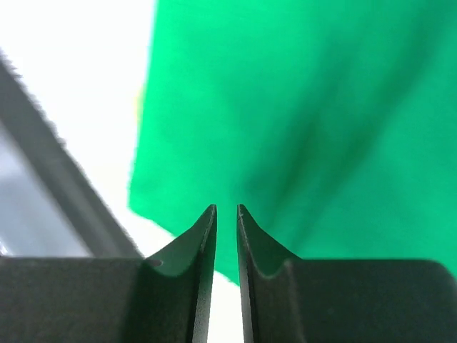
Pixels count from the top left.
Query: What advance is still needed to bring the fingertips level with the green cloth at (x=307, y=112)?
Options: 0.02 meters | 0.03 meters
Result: 0.03 meters
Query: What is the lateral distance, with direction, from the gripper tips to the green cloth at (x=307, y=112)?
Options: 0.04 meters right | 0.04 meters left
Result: 0.04 meters right
